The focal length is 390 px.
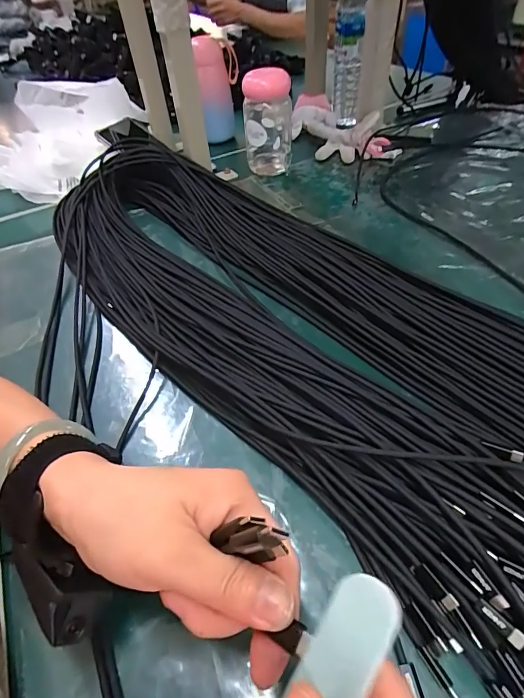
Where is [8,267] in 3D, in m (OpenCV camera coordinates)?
(-0.324, -0.104, 0.495)

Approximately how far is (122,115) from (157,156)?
0.749ft

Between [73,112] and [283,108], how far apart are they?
0.39 meters

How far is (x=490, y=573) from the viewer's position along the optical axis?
0.706 ft

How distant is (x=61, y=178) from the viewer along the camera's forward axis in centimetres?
63.0

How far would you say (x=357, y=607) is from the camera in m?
0.12

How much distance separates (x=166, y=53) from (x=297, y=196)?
0.31 m

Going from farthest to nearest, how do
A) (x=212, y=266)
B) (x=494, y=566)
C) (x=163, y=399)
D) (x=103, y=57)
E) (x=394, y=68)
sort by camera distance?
(x=103, y=57), (x=394, y=68), (x=212, y=266), (x=163, y=399), (x=494, y=566)

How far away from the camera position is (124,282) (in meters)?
0.44

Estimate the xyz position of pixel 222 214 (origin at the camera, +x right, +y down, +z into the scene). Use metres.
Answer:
(-0.053, -0.179, 0.520)

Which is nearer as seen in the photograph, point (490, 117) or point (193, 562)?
point (193, 562)

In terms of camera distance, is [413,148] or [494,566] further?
[413,148]

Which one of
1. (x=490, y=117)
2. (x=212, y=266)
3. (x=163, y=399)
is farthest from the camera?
(x=490, y=117)

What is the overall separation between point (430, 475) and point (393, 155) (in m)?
0.59

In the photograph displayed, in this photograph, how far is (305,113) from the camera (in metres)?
0.76

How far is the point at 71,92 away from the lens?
739 mm

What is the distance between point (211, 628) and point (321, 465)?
5.50 inches

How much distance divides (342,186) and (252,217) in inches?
6.86

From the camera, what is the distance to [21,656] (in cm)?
22.7

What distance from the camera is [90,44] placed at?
1126mm

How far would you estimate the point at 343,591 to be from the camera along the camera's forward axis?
0.13m

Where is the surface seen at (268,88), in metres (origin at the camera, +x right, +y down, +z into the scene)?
(0.009, -0.371, 0.558)
